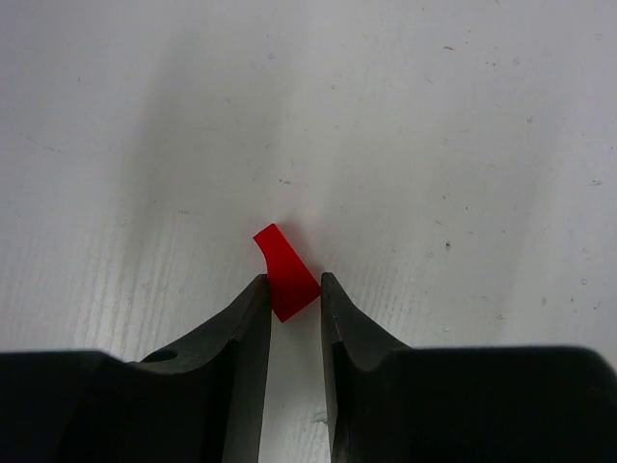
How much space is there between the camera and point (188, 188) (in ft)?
0.496

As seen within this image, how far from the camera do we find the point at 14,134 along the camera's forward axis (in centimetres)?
14.7

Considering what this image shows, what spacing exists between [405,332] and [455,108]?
0.316 ft

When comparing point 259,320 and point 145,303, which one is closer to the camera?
point 259,320

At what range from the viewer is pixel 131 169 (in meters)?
0.150

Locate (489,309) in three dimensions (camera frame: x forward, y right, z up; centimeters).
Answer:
(15.9, 7.5, -3.1)

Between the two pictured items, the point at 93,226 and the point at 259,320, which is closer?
the point at 259,320

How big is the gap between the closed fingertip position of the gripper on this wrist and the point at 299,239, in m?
0.018

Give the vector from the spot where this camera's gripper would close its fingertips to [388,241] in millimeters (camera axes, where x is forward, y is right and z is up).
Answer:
(8, 37, 16)

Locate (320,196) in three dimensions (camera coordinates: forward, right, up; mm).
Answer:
(155, 4, 15)

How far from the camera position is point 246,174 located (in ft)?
0.503

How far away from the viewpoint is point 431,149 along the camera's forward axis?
0.160 metres

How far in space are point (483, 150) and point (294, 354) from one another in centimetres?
11.6

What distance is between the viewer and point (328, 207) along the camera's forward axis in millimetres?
155

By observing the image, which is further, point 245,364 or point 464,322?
point 464,322

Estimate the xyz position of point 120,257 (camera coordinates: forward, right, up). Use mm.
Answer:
(148, -74, -9)

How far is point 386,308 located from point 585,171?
0.350 feet

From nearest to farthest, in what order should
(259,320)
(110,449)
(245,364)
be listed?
(110,449), (245,364), (259,320)

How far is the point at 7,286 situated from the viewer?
0.144 m

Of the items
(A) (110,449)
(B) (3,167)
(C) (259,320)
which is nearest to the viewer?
(A) (110,449)

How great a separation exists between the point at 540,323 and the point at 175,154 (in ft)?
0.548

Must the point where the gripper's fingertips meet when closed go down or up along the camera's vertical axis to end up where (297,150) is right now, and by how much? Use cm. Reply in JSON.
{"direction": "up", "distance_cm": 5.3}

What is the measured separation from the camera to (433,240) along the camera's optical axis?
0.519 feet

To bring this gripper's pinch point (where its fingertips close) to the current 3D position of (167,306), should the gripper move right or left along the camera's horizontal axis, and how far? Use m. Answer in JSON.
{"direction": "left", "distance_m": 0.051}

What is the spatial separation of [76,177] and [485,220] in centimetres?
16.7

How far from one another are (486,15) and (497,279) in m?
0.114

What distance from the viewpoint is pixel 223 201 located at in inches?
5.99
